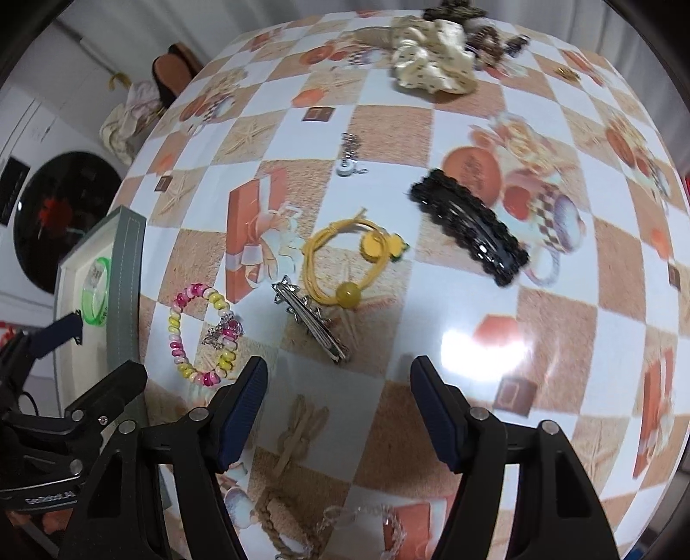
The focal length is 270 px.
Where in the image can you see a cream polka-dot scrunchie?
(434,73)

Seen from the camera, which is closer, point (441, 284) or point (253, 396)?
point (253, 396)

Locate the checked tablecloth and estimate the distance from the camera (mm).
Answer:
(431, 302), 137 mm

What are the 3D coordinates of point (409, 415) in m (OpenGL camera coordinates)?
(0.038, -0.065, -0.127)

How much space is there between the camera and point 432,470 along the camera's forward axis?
0.116 m

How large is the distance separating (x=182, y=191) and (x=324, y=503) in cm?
28.3

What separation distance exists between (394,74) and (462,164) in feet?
0.426

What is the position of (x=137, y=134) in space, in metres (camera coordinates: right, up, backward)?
(-0.617, 0.490, -0.525)

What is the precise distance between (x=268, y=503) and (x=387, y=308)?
152 mm

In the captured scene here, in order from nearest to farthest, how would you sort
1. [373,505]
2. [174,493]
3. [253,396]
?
1. [253,396]
2. [373,505]
3. [174,493]

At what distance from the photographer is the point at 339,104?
187 mm

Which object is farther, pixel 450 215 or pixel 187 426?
pixel 450 215

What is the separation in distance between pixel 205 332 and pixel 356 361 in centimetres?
10.8

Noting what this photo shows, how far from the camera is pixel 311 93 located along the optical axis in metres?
0.199

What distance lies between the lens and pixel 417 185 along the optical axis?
5.75 inches

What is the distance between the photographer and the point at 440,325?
133 millimetres

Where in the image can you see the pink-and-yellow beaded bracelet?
(203, 334)

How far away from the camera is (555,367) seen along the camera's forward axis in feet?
0.358

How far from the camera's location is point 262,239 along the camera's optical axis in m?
0.173

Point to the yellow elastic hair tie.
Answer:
[341,263]

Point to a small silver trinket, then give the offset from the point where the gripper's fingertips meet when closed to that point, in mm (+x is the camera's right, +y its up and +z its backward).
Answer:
(350, 155), offset (8, 134, -41)

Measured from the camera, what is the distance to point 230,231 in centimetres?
18.2
